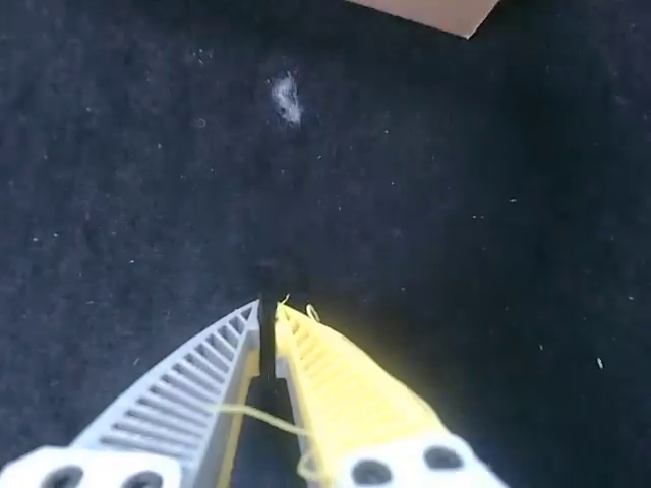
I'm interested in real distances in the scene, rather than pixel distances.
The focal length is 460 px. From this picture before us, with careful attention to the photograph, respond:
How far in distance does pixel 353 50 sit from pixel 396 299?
0.077 meters

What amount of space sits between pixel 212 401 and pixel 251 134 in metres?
0.080

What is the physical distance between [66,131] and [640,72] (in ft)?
0.578

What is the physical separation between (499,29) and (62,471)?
0.157 meters

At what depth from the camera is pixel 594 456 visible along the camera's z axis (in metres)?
0.135

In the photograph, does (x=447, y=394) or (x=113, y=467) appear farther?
(x=447, y=394)

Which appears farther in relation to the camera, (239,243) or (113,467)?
(239,243)

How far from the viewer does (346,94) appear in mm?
141

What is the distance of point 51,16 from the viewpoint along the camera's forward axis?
0.459ft

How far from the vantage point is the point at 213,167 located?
0.138m

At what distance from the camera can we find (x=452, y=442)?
0.247ft

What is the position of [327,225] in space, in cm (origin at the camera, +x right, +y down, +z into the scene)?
(0.4, -0.4, 13.8)

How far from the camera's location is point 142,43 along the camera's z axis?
5.52 inches

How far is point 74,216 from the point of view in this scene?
0.444ft

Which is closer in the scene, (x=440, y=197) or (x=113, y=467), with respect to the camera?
(x=113, y=467)

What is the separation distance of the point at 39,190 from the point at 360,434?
11.5cm

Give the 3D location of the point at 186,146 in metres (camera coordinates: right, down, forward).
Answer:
(-0.038, -0.027, 0.138)

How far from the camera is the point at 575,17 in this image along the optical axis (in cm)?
14.5

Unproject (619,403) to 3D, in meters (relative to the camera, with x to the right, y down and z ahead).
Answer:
(0.090, 0.049, 0.135)

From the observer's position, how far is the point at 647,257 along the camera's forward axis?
139mm
